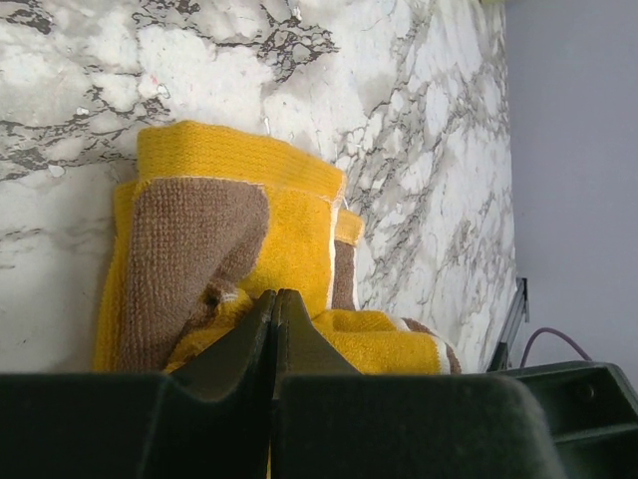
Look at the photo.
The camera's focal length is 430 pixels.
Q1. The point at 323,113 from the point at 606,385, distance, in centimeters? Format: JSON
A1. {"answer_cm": 16.5}

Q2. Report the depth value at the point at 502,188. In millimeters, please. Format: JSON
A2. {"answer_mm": 655}

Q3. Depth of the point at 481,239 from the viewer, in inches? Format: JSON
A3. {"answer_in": 21.0}

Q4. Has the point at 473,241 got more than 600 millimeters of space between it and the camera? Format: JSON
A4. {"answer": false}

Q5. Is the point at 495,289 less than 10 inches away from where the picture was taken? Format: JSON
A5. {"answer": false}

